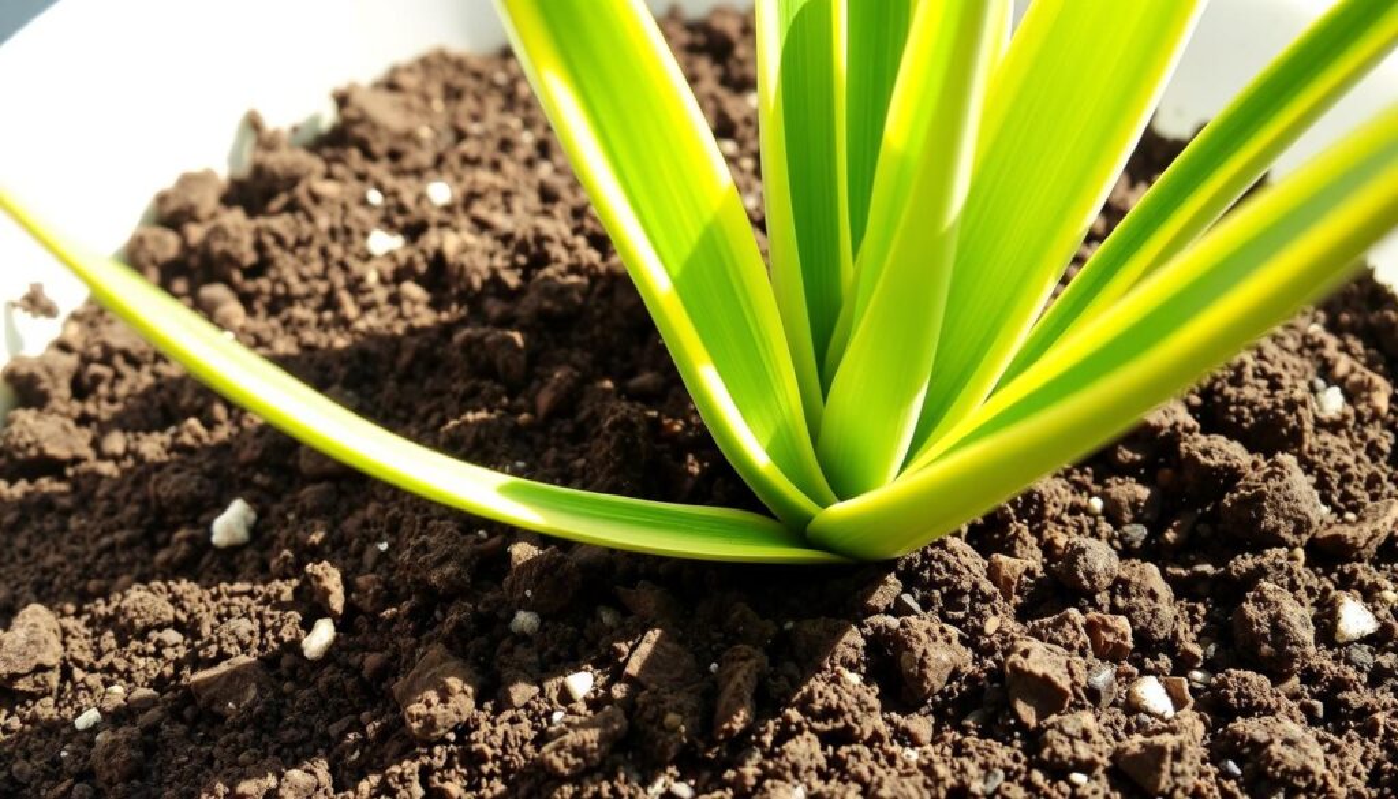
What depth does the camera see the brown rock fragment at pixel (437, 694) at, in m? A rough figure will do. 0.26 m
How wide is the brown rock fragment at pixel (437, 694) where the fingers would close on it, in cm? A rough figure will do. 1 cm
